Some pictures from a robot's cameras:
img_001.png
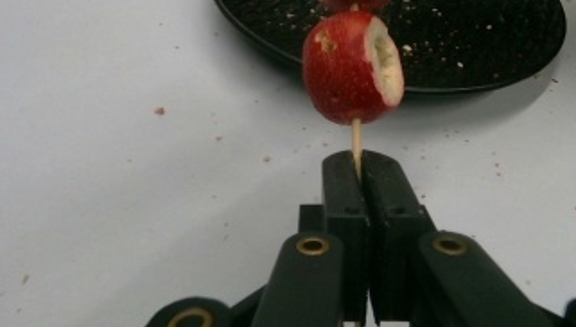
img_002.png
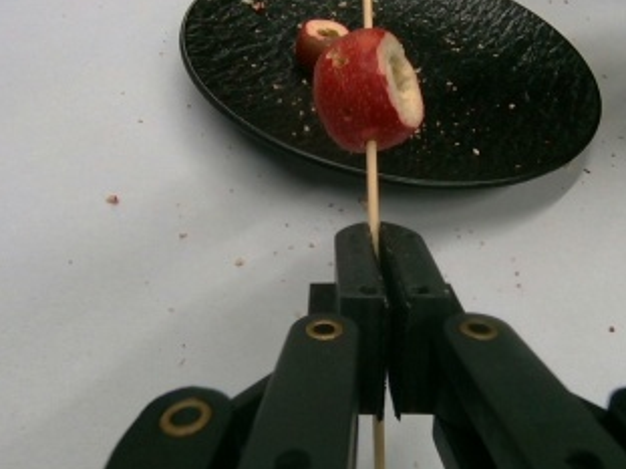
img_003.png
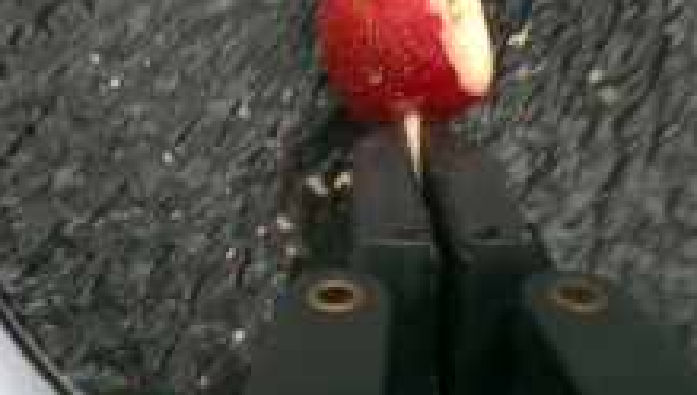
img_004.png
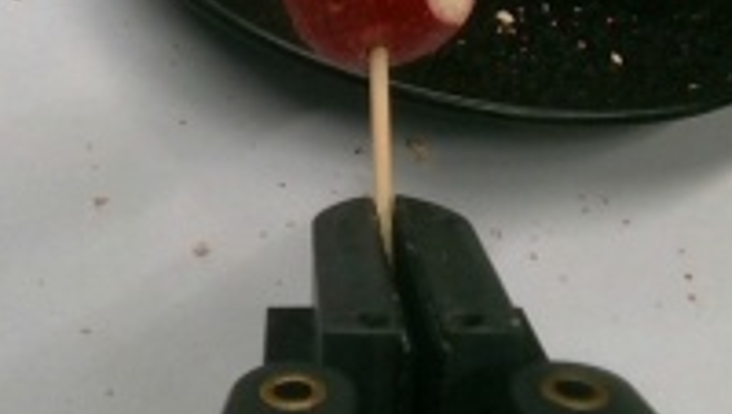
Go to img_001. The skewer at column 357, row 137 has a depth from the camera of 10cm.
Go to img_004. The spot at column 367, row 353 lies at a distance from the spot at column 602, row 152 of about 13cm.
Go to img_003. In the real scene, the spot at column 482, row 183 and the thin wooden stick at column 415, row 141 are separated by 2cm, point to point.
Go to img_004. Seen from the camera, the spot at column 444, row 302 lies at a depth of 8cm.
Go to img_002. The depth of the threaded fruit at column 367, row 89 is 9cm.
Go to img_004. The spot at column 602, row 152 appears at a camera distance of 20cm.
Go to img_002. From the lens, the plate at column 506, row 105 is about 21cm away.
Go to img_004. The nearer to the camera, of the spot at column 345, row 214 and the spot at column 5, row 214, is the spot at column 345, row 214.
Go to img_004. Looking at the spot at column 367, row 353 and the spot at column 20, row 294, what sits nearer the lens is the spot at column 367, row 353.
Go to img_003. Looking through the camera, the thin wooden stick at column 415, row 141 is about 11cm away.
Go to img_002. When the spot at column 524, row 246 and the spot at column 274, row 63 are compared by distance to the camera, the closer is the spot at column 524, row 246.
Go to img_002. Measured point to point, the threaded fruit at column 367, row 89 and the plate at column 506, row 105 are 16cm apart.
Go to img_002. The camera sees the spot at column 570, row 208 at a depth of 19cm.
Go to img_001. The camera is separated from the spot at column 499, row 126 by 19cm.
